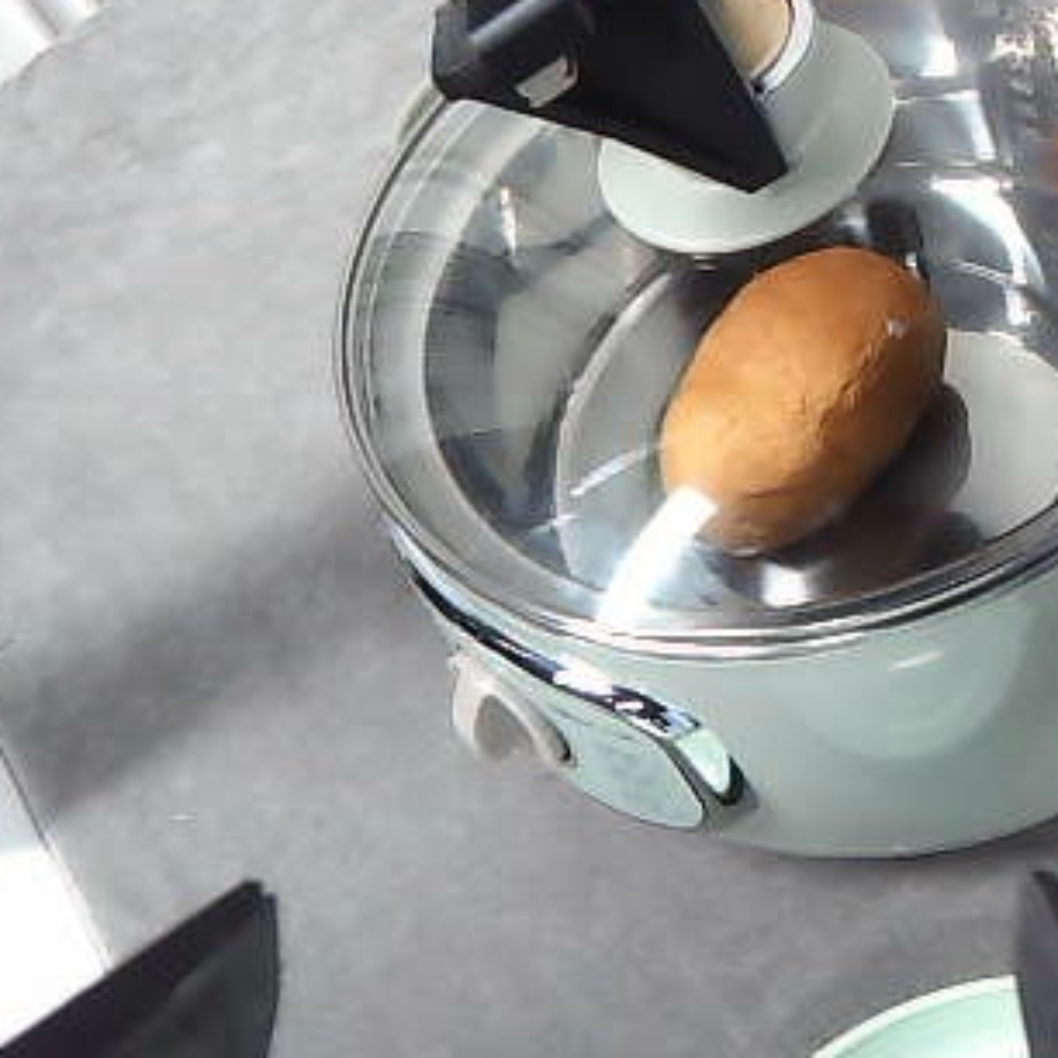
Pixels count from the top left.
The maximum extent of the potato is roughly 8.2cm.
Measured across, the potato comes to 5.7cm.
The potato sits 40.2cm from the camera.
